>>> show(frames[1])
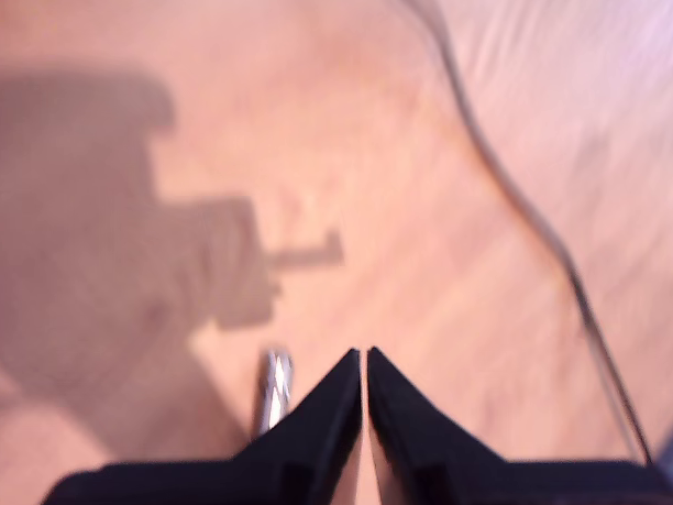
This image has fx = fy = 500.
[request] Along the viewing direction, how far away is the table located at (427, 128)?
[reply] About 31.3 cm
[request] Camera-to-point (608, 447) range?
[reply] About 32.8 cm
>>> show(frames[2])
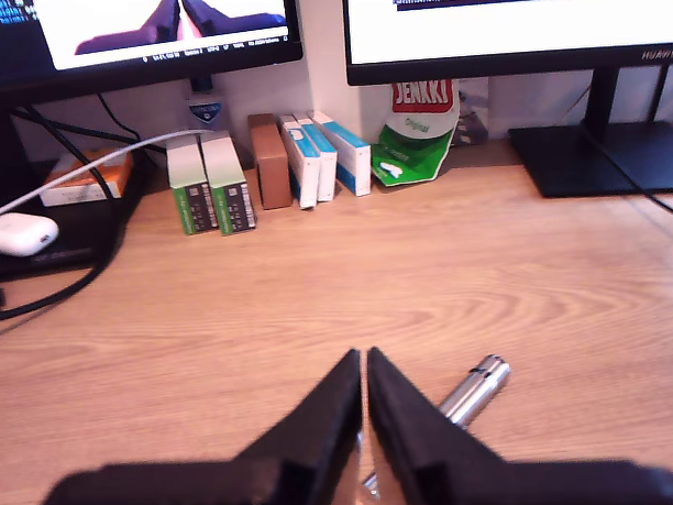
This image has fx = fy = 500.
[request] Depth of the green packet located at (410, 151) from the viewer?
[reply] About 57.5 cm
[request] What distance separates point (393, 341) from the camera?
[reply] About 32.6 cm
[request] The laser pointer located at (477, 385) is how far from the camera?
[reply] About 27.1 cm
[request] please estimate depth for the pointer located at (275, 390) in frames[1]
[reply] About 27.8 cm
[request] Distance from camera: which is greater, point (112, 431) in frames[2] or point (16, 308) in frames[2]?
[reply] Point (16, 308) in frames[2]
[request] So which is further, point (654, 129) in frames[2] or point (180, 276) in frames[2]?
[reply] Point (654, 129) in frames[2]
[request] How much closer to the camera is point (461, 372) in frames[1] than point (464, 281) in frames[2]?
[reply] 6.9 cm
